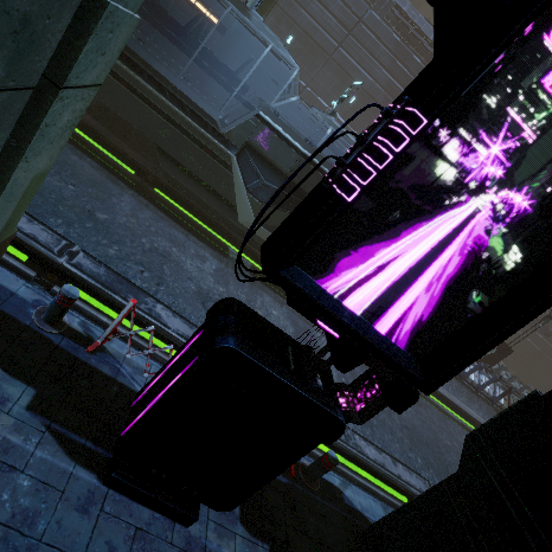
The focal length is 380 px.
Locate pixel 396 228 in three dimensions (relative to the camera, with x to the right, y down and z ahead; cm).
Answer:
(89, -37, 294)

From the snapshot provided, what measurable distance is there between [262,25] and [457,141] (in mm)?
10168

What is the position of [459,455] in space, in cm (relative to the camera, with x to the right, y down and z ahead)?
(669, 657, 1534)

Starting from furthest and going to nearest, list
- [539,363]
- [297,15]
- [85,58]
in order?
[539,363] → [297,15] → [85,58]

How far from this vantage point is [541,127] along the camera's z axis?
265 centimetres

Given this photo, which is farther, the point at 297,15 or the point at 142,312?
the point at 297,15

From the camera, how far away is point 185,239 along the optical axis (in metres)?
11.9

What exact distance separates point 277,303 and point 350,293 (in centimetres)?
1032

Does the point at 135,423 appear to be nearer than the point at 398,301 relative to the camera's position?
No

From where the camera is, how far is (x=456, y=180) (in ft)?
9.16

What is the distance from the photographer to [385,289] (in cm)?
319

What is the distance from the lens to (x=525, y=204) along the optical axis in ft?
9.55

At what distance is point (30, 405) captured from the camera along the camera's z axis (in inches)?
153

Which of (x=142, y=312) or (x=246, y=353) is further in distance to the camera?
(x=142, y=312)

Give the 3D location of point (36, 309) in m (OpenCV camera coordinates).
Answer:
(-3.11, 0.43, 4.69)

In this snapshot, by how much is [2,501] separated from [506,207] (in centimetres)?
471

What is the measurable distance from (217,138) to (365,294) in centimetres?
903

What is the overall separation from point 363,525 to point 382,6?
28.6 meters

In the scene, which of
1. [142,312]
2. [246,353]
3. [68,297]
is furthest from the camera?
[142,312]

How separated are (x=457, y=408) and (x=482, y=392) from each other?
3.59 m

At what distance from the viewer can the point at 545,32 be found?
7.80ft

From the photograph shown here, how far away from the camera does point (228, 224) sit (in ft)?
41.6

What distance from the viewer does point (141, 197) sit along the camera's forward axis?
464 inches
